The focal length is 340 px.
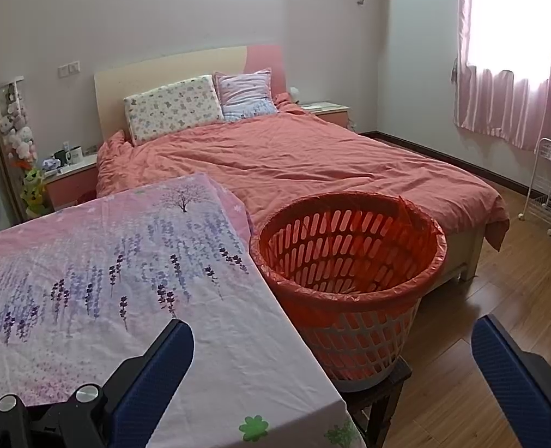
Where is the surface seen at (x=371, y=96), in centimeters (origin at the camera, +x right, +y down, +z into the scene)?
(92.3, -127.6, 307.3)

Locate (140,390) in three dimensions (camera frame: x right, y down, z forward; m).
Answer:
(-0.038, 0.044, 0.078)

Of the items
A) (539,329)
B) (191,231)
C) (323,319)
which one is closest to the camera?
(323,319)

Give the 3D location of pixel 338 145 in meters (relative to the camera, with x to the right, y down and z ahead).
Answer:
(0.305, -0.389, 1.623)

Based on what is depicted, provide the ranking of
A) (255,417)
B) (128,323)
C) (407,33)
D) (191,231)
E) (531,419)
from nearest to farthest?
(531,419), (255,417), (128,323), (191,231), (407,33)

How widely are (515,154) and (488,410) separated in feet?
6.48

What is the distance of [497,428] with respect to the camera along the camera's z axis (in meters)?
0.70

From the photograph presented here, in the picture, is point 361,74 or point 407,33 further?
point 361,74

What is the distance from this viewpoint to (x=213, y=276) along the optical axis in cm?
38.4

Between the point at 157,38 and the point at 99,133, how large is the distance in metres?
0.78

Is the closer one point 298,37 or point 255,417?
point 255,417

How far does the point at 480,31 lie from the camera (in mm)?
1840

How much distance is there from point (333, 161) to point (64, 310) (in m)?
1.27

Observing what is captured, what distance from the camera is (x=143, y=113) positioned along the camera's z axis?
79.16 inches

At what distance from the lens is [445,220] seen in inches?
38.38

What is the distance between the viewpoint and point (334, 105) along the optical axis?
272.8 cm

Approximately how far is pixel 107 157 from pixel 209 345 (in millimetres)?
1876

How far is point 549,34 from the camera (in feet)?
4.45

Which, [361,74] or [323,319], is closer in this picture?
[323,319]

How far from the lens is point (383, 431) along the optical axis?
26.33 inches

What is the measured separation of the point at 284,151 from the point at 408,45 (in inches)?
75.83

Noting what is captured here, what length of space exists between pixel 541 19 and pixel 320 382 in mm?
2461

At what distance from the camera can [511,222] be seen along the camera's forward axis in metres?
1.66
